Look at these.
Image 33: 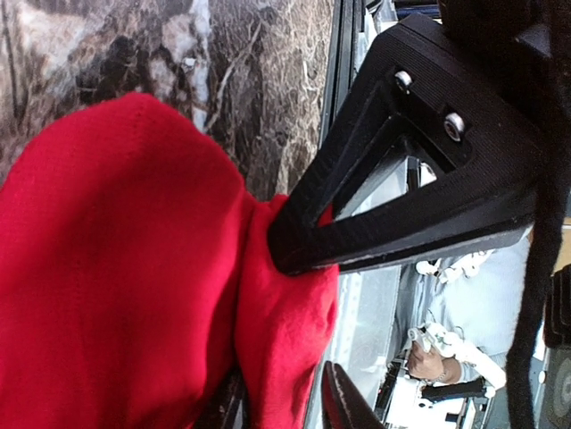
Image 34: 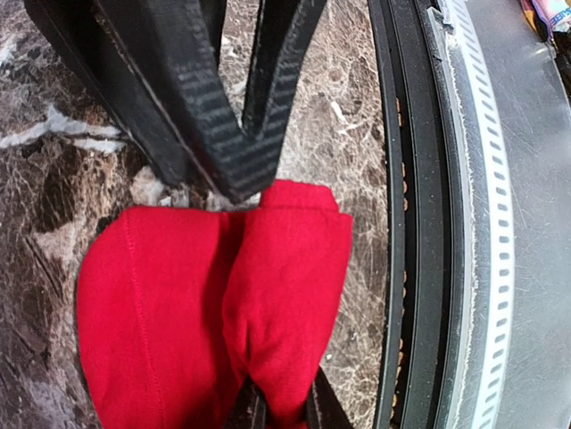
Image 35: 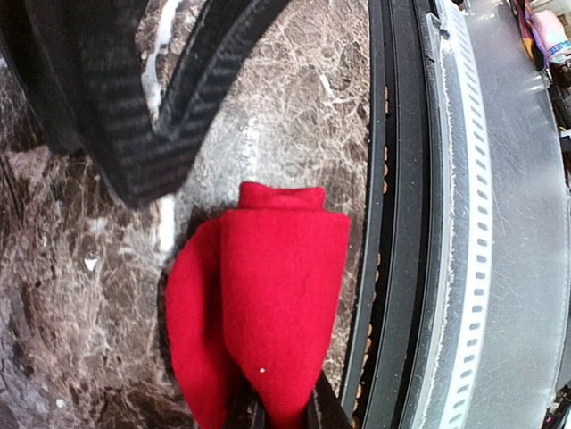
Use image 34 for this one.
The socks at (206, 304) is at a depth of 3.5 in.
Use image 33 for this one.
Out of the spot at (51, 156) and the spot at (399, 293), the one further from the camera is the spot at (399, 293).
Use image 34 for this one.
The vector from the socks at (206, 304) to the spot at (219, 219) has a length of 1.0 in.
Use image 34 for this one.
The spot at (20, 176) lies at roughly 2.9 in from the camera.
